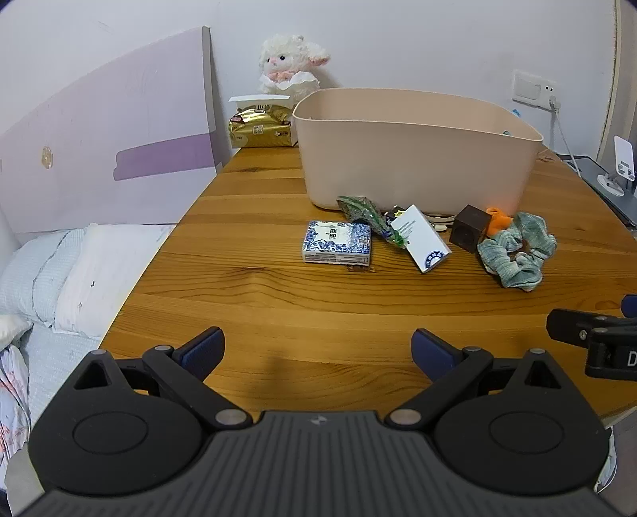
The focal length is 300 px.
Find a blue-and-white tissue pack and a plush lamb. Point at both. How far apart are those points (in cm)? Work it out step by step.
Blue-and-white tissue pack: at (330, 243), depth ~ 28.4 cm
Plush lamb: at (288, 58), depth ~ 52.5 cm
Difference across the image ~ 41.7 cm
Depth difference = 52.5 - 28.4 = 24.1 cm
Distance = sqrt(difference across the image**2 + depth difference**2) = sqrt(41.7**2 + 24.1**2) = 48.2 cm
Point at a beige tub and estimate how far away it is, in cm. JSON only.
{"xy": [438, 153], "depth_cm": 26.0}
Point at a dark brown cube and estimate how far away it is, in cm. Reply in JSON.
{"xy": [469, 227], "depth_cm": 27.9}
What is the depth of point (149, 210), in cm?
84.7
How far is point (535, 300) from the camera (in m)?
0.234
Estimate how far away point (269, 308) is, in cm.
25.7
